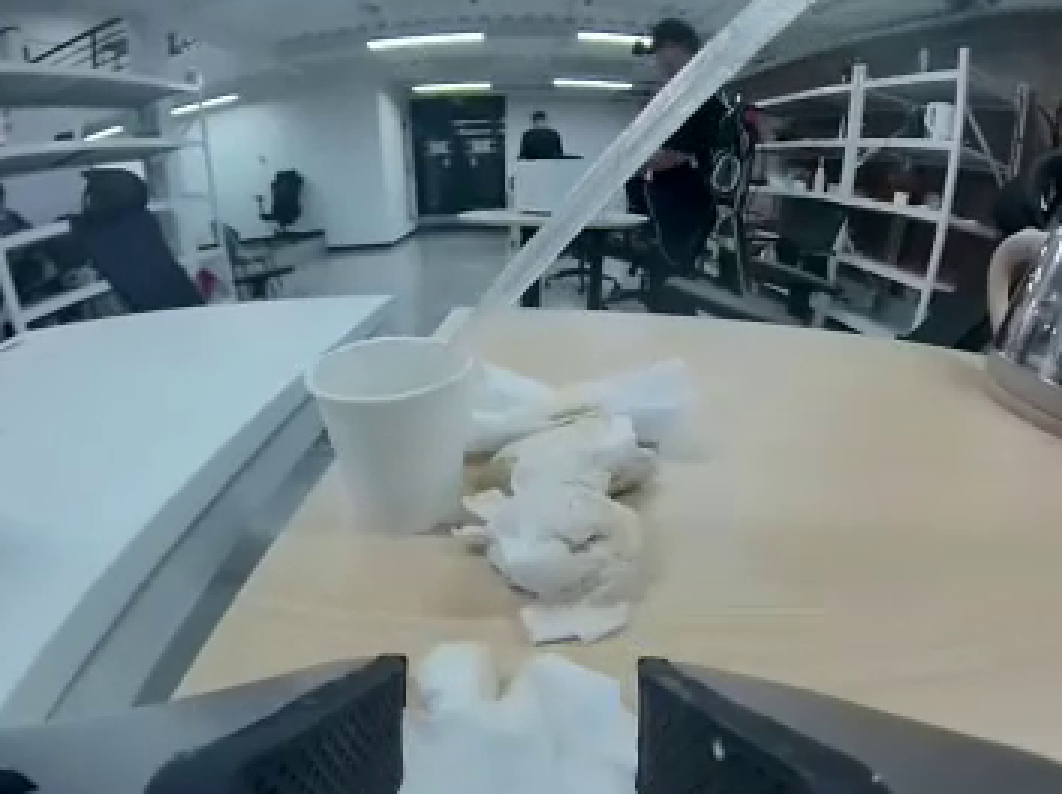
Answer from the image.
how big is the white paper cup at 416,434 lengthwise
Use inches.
~3.5 in

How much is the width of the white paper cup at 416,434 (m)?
~0.056 m

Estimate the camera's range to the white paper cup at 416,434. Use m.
~0.175 m

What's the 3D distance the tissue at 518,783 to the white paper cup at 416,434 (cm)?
~12.4 cm

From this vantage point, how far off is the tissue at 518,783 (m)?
~0.107 m

